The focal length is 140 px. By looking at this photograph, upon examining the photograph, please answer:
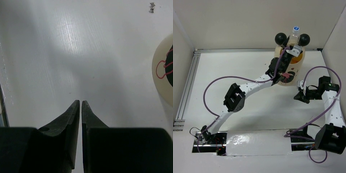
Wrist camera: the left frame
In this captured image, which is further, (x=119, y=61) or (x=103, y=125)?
(x=119, y=61)

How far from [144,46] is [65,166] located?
1.064ft

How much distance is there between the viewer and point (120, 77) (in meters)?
0.315

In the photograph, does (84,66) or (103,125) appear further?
(84,66)

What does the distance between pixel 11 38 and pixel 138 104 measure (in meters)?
0.315

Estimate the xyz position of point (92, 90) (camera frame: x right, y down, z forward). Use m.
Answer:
(0.012, 0.008, 0.306)

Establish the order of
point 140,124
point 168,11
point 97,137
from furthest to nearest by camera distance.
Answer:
point 168,11 → point 140,124 → point 97,137

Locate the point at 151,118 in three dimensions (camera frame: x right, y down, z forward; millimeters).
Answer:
(142, 71, 309)

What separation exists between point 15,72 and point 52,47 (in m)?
0.097

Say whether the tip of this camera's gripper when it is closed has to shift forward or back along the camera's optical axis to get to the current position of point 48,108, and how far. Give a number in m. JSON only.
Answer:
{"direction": "forward", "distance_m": 0.145}

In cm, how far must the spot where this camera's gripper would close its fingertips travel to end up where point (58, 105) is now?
15.8

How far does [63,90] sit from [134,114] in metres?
0.161

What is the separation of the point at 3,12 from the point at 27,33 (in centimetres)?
7.3

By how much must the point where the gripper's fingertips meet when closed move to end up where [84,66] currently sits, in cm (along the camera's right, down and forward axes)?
(0.1, -6.1, 16.2)

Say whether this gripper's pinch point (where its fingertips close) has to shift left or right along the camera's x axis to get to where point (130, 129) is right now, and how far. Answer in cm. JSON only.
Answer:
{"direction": "right", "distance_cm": 1.7}

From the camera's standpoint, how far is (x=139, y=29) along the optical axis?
1.092 ft

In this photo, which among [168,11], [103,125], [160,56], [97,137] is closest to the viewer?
[97,137]

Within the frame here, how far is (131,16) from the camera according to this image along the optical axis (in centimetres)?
33.5

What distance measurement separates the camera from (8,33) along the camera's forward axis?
0.307m

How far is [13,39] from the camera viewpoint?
30.6 cm

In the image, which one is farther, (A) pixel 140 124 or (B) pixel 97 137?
(A) pixel 140 124

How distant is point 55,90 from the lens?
0.985 ft

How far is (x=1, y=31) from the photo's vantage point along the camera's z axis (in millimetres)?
306

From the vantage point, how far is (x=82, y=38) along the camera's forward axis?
1.047ft

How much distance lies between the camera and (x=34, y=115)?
0.953 ft

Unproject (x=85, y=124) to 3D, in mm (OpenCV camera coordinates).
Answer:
(-1, 23, 84)
